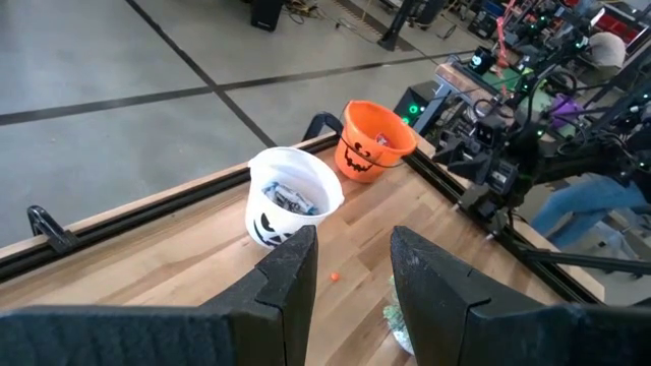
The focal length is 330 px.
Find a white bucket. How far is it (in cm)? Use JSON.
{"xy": [286, 166], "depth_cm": 57.4}
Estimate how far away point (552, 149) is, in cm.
68.7
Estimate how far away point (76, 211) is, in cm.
131.9
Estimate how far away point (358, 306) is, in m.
0.538
